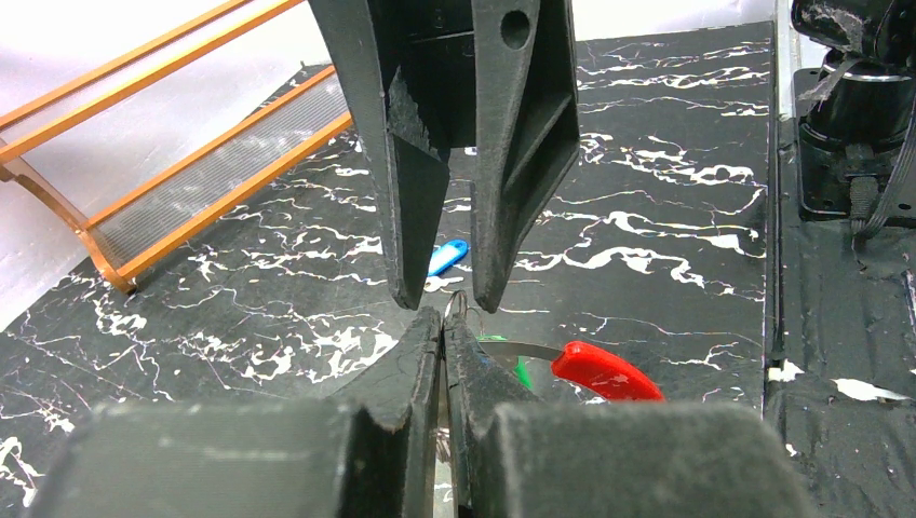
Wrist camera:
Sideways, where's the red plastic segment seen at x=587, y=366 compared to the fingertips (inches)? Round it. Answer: Right 2 inches
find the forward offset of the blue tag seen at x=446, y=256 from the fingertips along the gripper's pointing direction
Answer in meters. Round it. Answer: 0.17 meters
